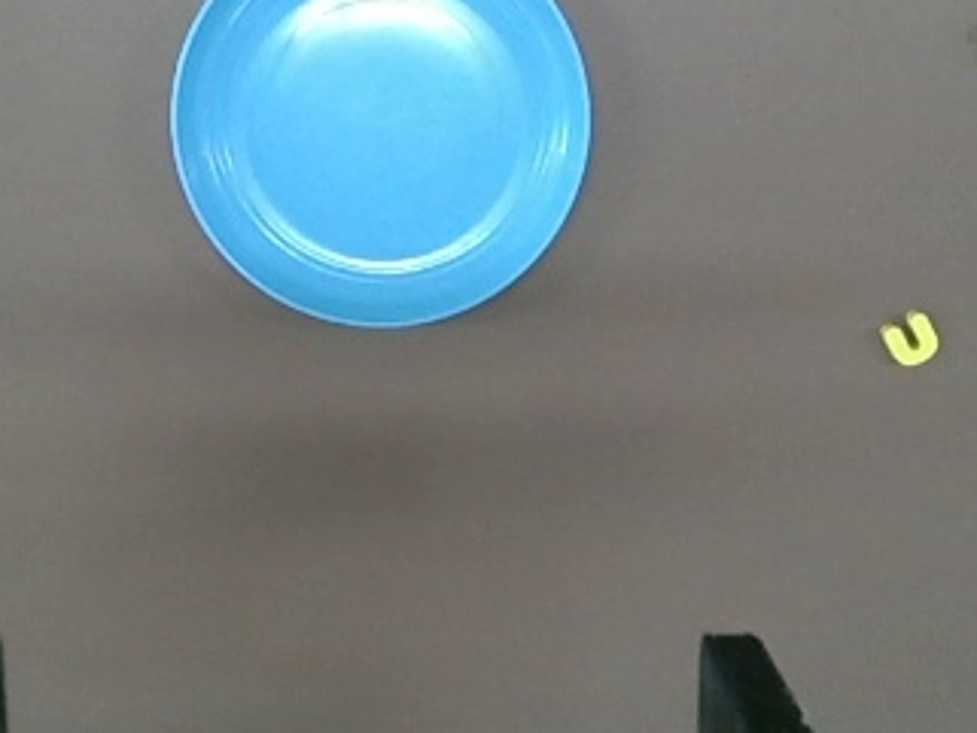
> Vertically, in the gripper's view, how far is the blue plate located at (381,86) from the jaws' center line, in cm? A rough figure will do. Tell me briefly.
Shift 9 cm up to line up.
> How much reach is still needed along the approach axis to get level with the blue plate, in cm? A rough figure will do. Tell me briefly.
42 cm from the fingertips.
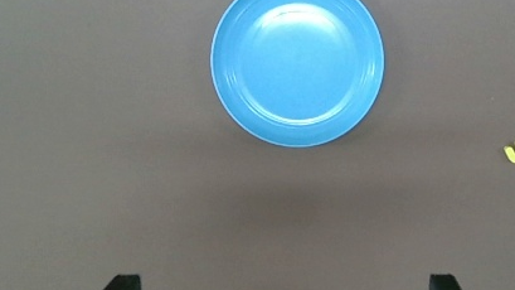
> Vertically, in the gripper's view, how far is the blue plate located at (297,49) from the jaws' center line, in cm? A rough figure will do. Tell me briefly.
Shift 8 cm up to line up.
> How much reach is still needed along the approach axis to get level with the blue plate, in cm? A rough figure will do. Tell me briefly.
42 cm from the fingertips.
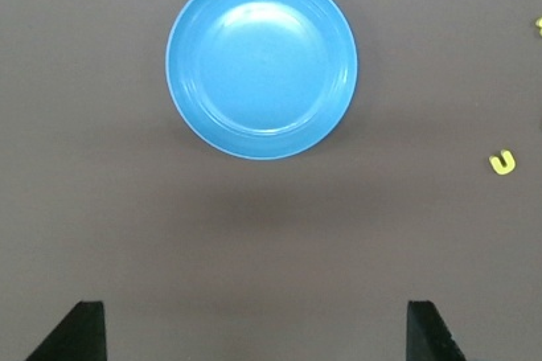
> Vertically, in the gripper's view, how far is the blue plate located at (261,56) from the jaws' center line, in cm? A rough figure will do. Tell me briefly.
Shift 9 cm up to line up.
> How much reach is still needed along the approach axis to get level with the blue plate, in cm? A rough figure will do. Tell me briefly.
39 cm from the fingertips.
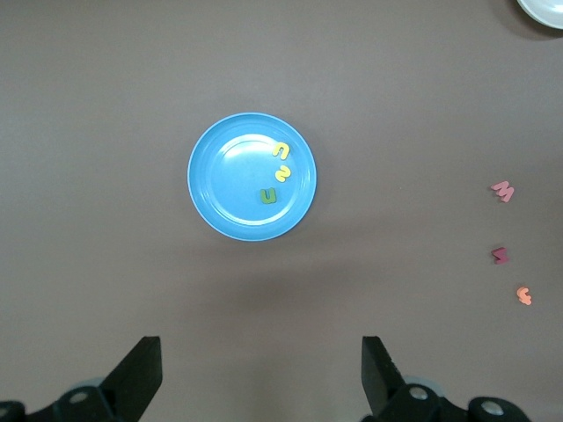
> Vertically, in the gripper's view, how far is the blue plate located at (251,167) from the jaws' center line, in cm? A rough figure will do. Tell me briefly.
Shift 10 cm up to line up.
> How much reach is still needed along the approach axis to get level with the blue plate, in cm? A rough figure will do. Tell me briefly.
39 cm from the fingertips.
